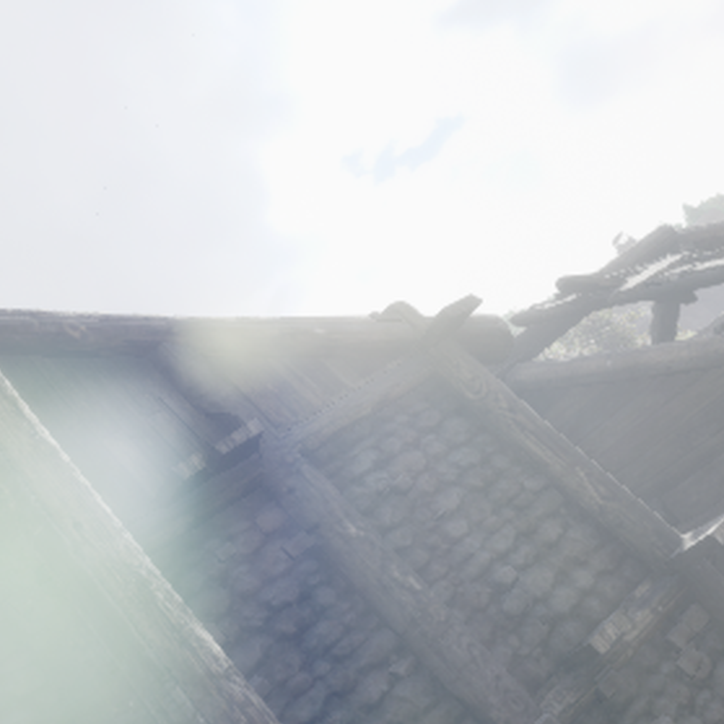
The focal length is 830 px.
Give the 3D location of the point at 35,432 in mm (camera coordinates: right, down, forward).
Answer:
(-1676, 365, 3988)

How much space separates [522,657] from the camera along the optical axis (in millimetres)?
6926

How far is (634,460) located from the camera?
1203 centimetres

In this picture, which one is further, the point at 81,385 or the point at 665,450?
the point at 665,450

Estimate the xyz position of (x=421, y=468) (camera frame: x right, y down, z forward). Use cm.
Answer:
(47, 99, 779)

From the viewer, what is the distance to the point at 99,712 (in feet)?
17.2

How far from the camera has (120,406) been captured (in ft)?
22.8

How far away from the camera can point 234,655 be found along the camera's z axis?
6031mm

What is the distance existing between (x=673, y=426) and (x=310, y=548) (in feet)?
20.6

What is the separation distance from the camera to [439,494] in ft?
25.2

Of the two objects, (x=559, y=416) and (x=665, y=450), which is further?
(x=559, y=416)

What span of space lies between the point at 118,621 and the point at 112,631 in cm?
5

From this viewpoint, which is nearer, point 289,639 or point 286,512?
point 289,639

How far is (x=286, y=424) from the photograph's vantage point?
7419 mm

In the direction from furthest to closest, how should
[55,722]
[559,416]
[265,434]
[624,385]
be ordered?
[559,416] > [624,385] > [265,434] > [55,722]

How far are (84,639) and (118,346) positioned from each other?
8.94 feet

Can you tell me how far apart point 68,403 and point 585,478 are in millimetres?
4751

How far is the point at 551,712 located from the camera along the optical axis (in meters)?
6.59

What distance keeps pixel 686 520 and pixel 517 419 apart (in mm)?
4511

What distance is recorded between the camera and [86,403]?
6836 mm

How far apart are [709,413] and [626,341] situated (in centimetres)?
1987

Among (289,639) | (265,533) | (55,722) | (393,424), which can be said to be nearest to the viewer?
(55,722)

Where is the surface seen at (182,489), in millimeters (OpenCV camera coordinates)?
(-1406, 997, 6251)
